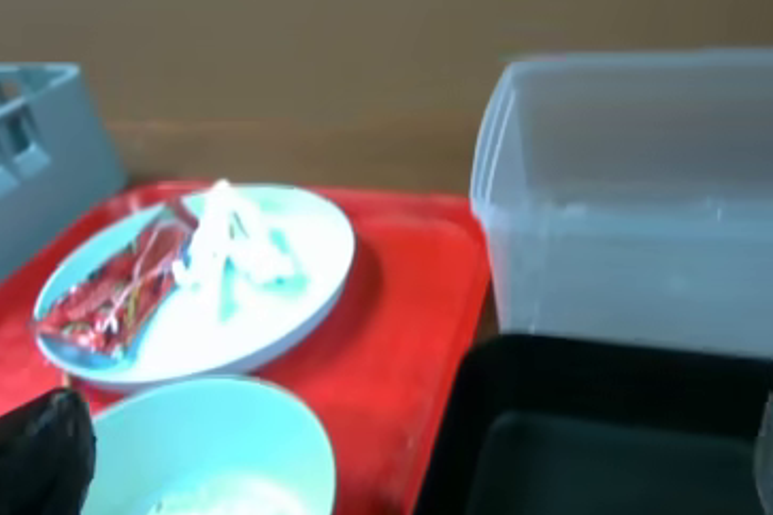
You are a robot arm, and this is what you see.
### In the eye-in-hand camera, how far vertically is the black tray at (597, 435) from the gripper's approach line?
down: 15.7 centimetres

